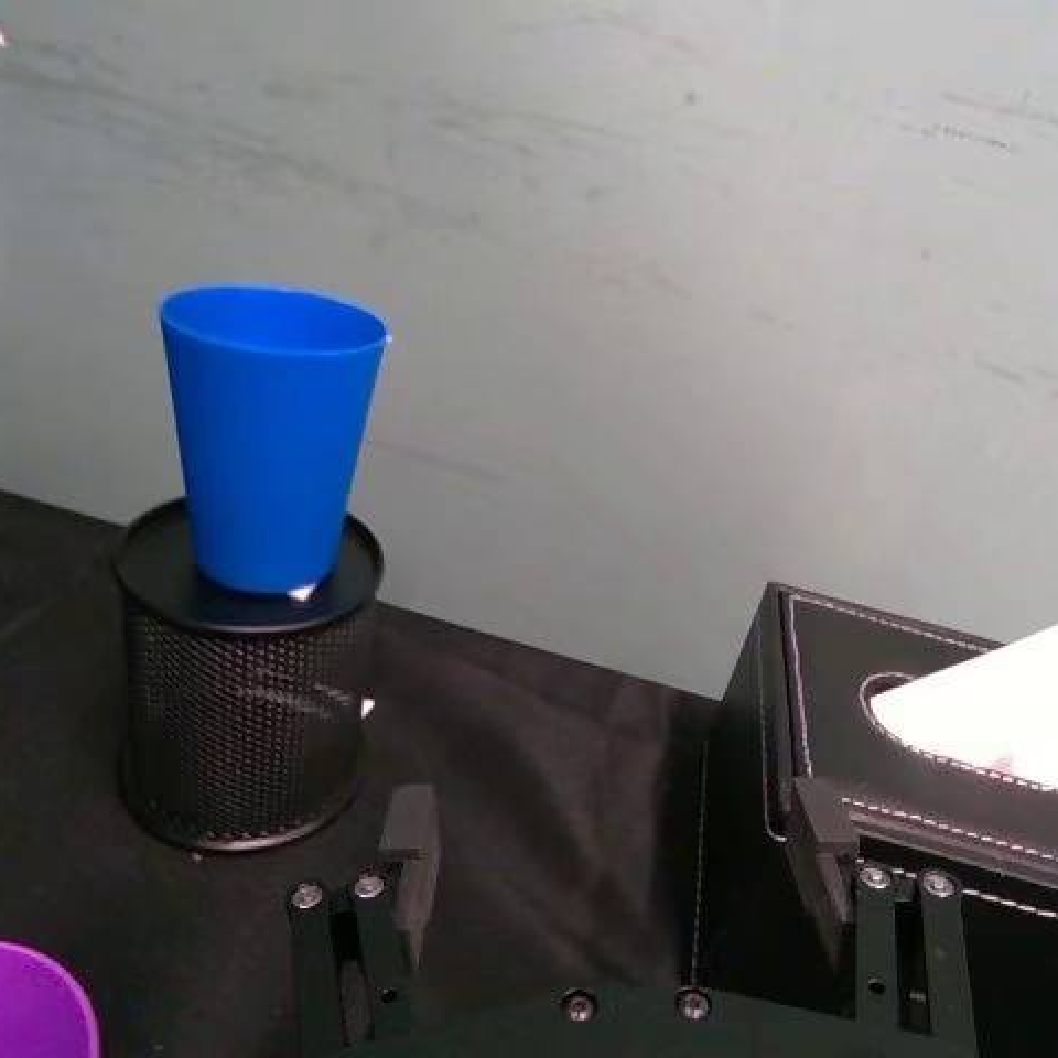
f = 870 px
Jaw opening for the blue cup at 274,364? 2.0 inches
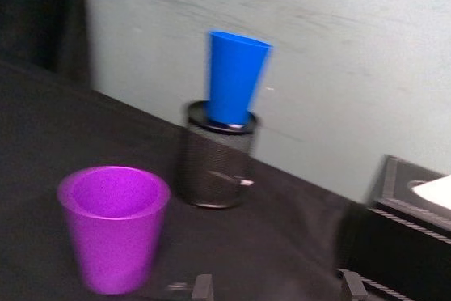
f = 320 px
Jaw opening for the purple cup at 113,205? 2.4 inches
